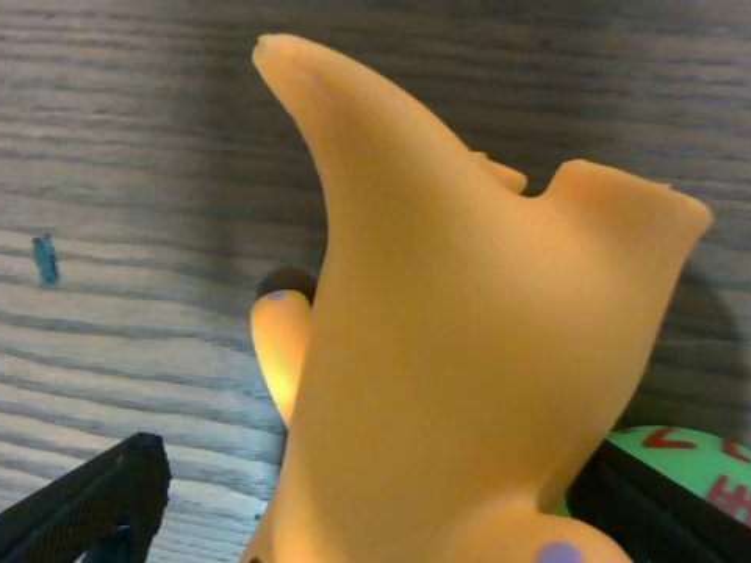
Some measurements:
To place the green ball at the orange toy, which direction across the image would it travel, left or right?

left

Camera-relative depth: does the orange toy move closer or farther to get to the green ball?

farther

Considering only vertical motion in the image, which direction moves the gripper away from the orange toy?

down

